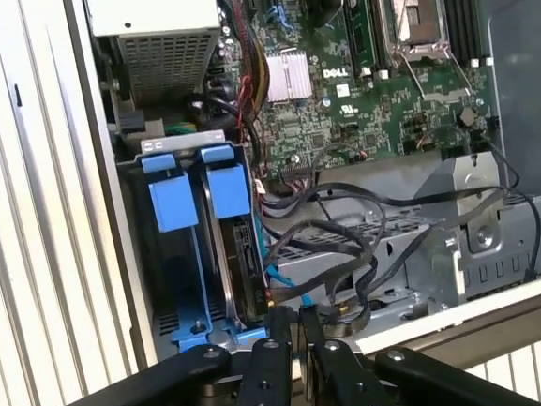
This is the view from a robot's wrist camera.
A string stretched from the spot at (191, 180) to the spot at (119, 94) would measure 6 cm.
The spot at (191, 180) sits 22 cm from the camera.
Along the camera's viewing axis, the spot at (383, 266) is 29 cm out.
The range from the camera to the spot at (358, 124) is 38 cm.
